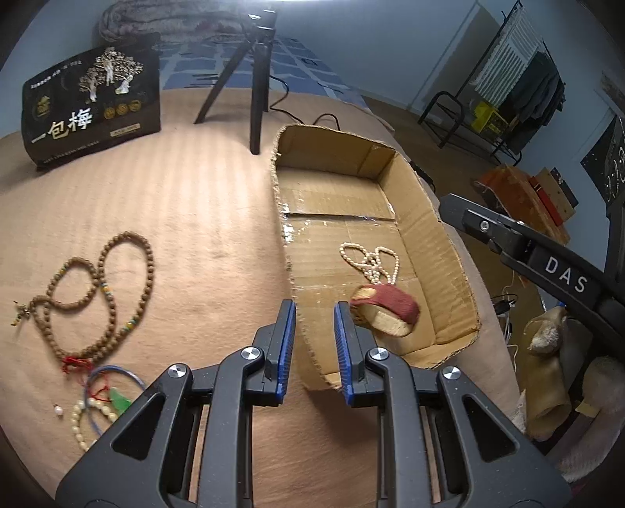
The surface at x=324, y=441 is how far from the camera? It's roughly 0.150m from the lens.
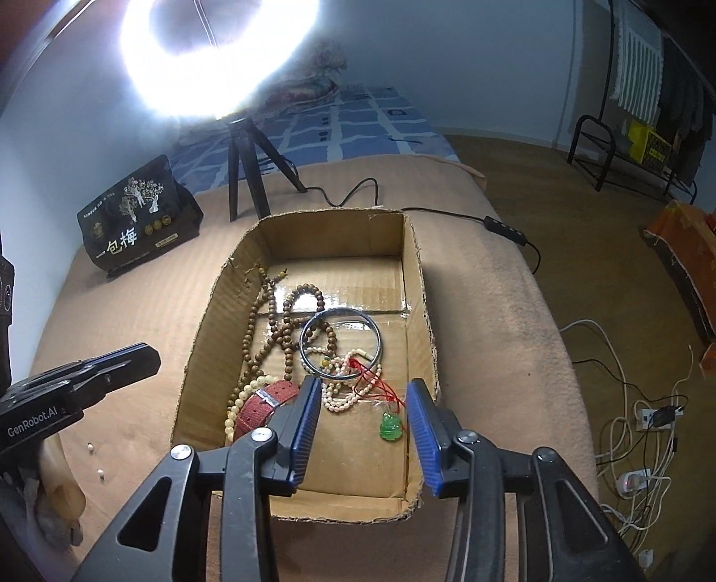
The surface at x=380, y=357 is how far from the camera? It's roughly 0.239m from the lens.
